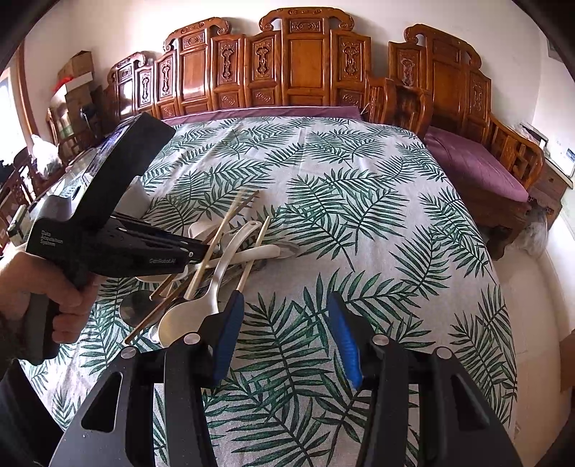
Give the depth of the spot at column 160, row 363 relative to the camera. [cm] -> 6.3
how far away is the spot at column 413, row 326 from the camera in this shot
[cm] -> 17.3
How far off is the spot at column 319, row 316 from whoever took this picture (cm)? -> 18.9
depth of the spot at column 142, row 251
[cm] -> 11.2
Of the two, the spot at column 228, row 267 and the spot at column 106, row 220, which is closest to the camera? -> spot at column 106, row 220
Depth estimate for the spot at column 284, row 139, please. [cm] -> 44.5
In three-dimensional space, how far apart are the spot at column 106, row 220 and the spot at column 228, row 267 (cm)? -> 13.6
